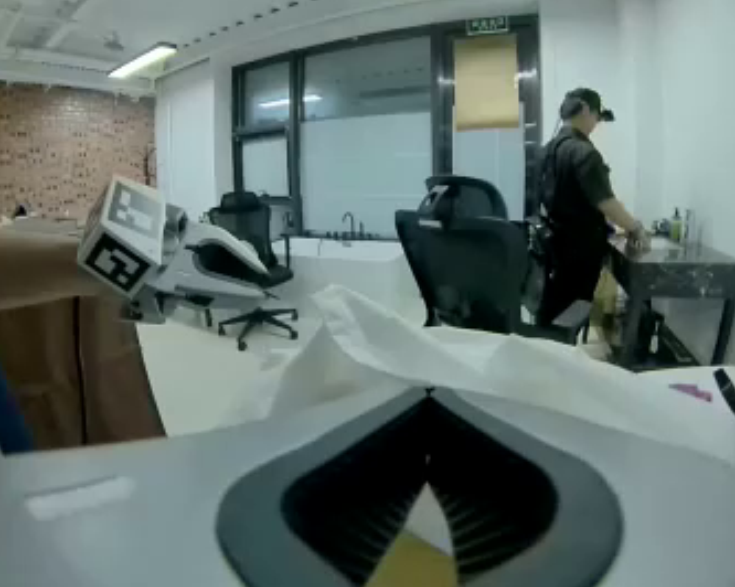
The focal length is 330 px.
distance between the point at (336, 111) and the point at (581, 118) (m):
2.52
the point at (495, 157) observed depth (m):
2.57
depth at the point at (581, 118) (m):
1.25
distance from camera to the point at (647, 193) (m):
1.61
far object the point at (299, 206) vs the point at (277, 314):
point at (299, 206)
closer: the point at (508, 144) or the point at (336, 111):
point at (508, 144)
